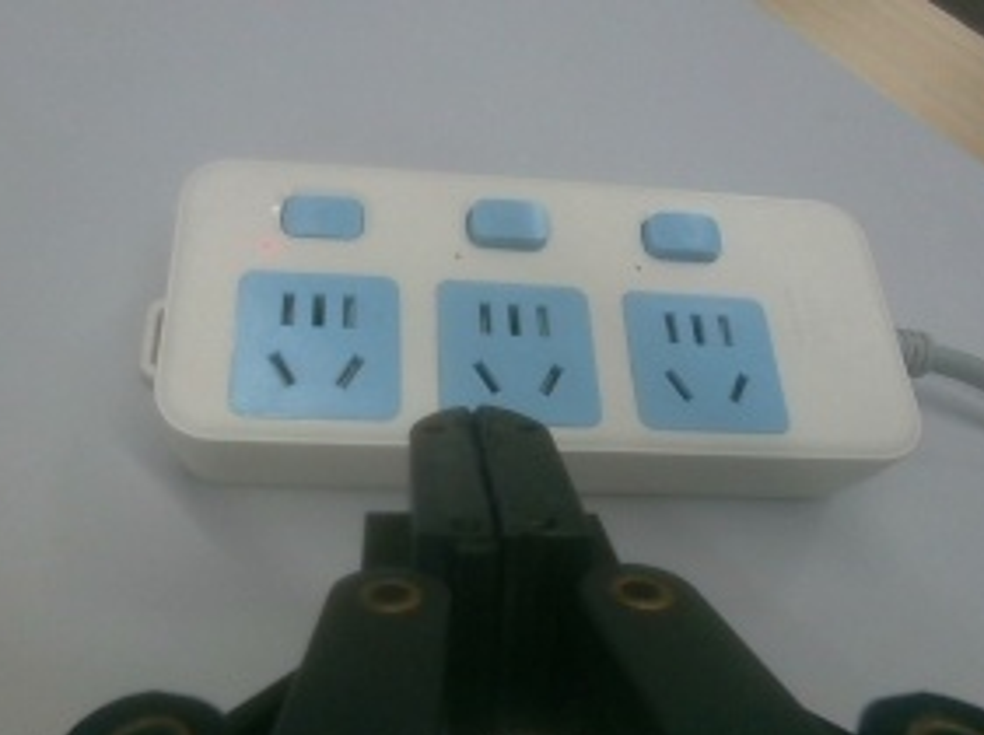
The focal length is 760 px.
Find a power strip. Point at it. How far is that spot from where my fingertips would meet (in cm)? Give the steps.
Where the fingertips would meet: pixel (465, 464), depth ≈ 11.2 cm
Power strip: pixel (656, 316), depth ≈ 17.1 cm
Forward = object depth - fingertip depth = 17.1 - 11.2 = 5.9 cm
Right of the fingertips ≈ 4.8 cm
Down from the fingertips ≈ -3.0 cm
Distance = √(forward² + right² + down²) = √(5.9² + 4.8² + (-3.0)²) = 8.2 cm
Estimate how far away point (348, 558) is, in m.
0.172
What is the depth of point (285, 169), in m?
0.178
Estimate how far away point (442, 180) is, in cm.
18.1
